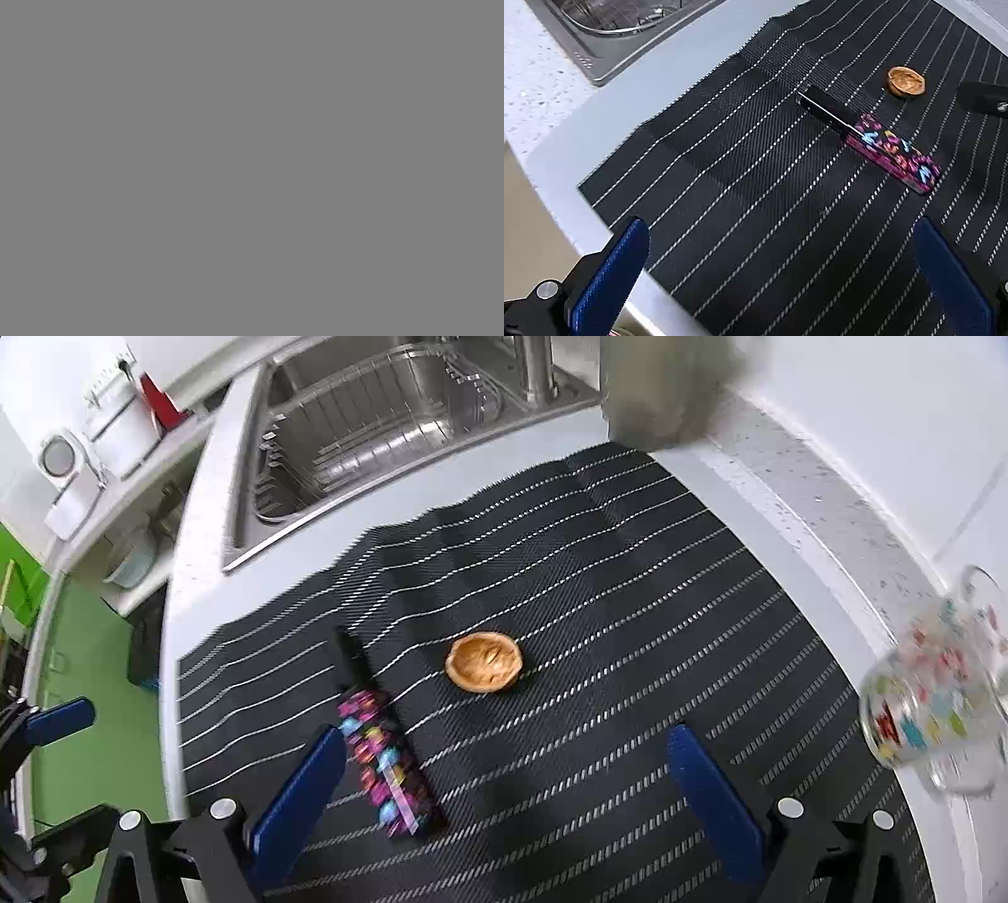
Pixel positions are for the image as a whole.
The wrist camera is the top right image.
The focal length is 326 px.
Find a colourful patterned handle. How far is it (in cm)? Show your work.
Location: (890, 151)
Edges: (885, 169), (905, 140)
Apparent size = sqrt((905 - 885)^2 + (169 - 140)^2) = 35 px
Real size ≈ 2.6 cm
Depth = focal length * real size / apparent size = 326 * 2.6 / 35 = 24.2 cm
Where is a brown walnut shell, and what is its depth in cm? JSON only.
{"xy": [906, 83], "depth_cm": 27.0}
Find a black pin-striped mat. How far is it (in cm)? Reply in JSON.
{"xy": [778, 196], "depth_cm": 22.1}
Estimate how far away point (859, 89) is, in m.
0.268
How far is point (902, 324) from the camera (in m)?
0.187
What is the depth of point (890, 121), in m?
0.260
